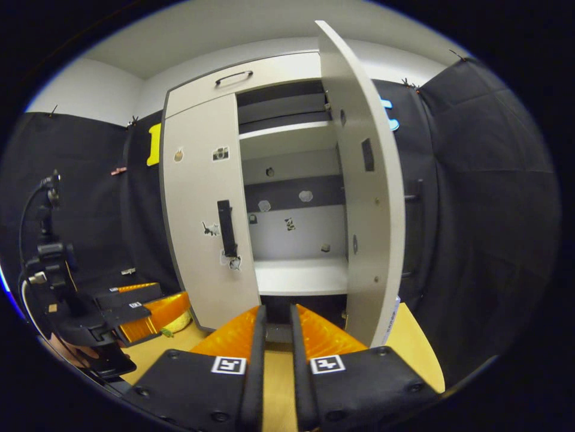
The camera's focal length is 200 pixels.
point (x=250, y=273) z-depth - 0.392 metres.
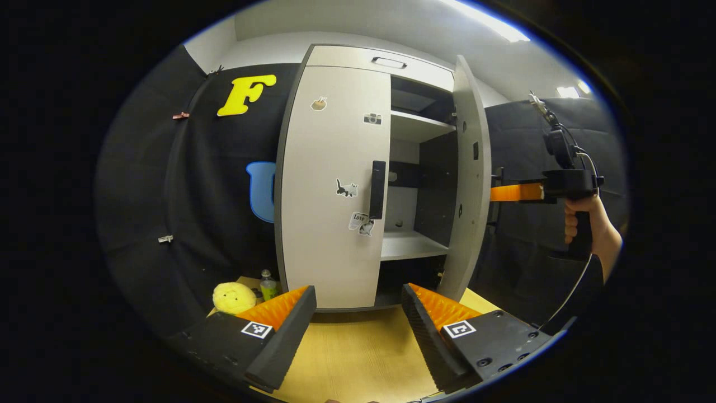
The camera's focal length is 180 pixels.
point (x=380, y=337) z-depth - 0.468 metres.
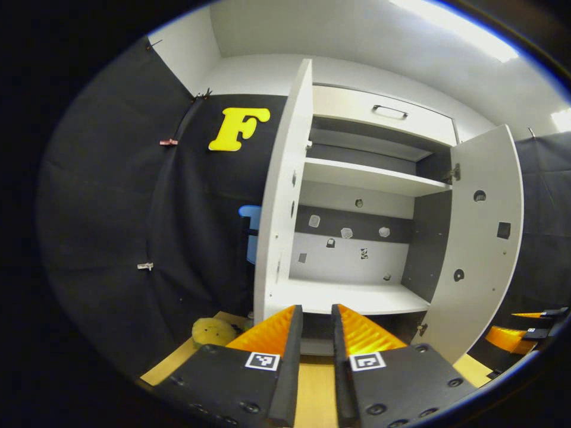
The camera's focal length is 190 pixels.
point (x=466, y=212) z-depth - 0.338 metres.
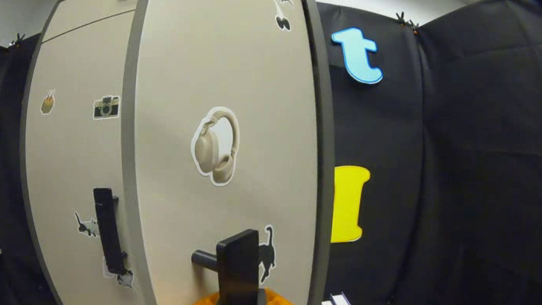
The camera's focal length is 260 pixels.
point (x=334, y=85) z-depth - 0.666 metres.
